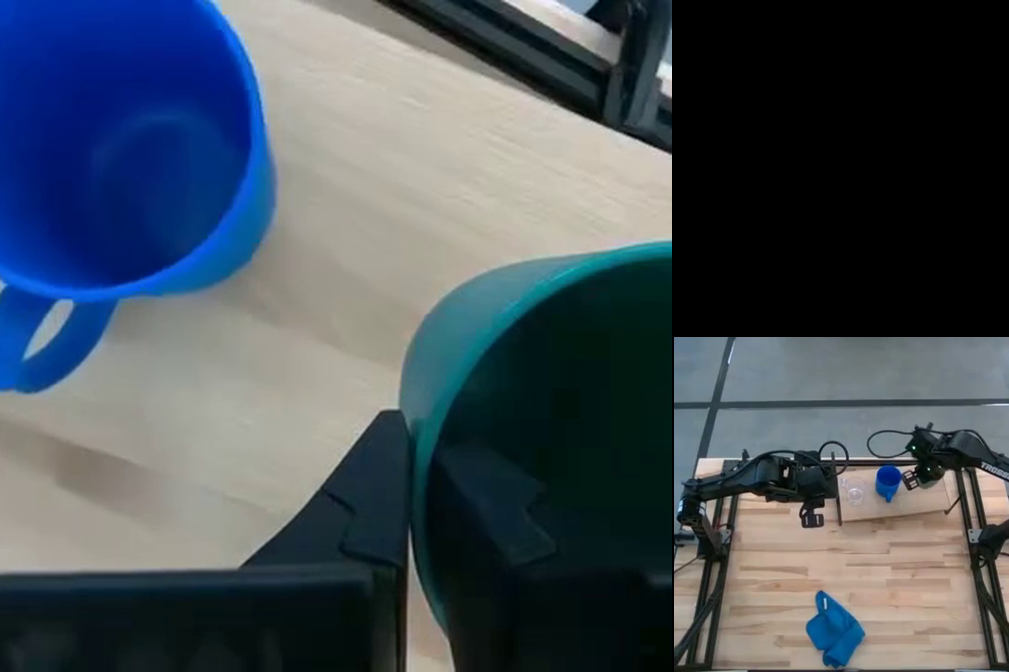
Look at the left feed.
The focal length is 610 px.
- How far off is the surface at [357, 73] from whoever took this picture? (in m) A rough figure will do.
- The depth is 0.24 m.
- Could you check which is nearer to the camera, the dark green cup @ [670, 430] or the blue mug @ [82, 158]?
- That's the dark green cup.
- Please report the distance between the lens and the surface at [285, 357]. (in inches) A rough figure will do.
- I'd say 10 in.
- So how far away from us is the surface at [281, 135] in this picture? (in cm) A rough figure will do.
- That's 24 cm.
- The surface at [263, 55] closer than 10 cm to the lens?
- No
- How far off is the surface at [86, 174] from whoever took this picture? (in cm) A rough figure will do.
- It's 24 cm away.
